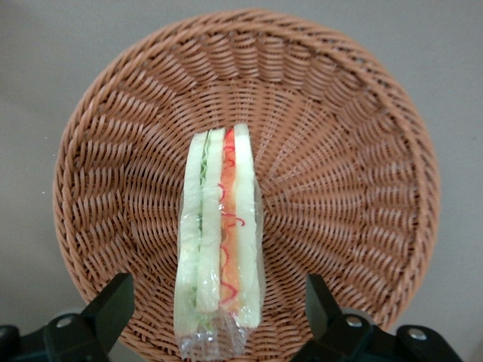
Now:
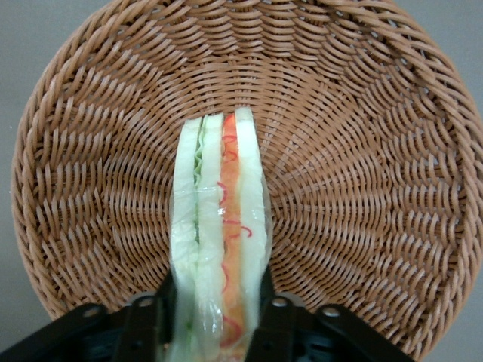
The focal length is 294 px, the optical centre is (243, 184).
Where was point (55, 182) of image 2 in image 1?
[87, 183]
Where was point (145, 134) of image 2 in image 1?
[160, 144]
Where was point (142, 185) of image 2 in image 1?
[157, 187]
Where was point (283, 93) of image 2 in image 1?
[275, 111]
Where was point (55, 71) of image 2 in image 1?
[93, 94]
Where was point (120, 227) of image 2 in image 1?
[137, 222]
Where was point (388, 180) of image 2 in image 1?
[362, 183]
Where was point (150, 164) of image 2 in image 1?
[164, 168]
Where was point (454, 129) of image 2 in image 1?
[408, 142]
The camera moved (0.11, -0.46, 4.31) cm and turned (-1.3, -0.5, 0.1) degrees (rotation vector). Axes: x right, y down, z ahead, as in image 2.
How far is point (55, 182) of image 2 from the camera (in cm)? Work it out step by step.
In image 1: (87, 183)
Lens distortion: small
Without the rotation = (87, 183) rotated by (1.3, 0.5, -0.1) degrees = (90, 177)
Disparity in x = 90 - 55 = 35 px
Pixels from centre = 90 - 243 = -153 px
Depth = (focal length × move right - pixels from centre × move ahead) / disparity = (294 × 0.11 - (-153) × 4.31) / 35 = (32.34 - (-659.43)) / 35 = 691.77 / 35 = 19.8 cm
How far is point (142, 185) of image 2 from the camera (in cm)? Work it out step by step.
In image 1: (157, 187)
Lens distortion: small
Without the rotation = (157, 187) rotated by (1.3, 0.5, -0.1) degrees = (160, 180)
Disparity in x = 160 - 142 = 18 px
Pixels from centre = 160 - 243 = -83 px
Depth = (focal length × move right - pixels from centre × move ahead) / disparity = (294 × 0.11 - (-83) × 4.31) / 18 = (32.34 - (-357.73)) / 18 = 390.07 / 18 = 21.7 cm
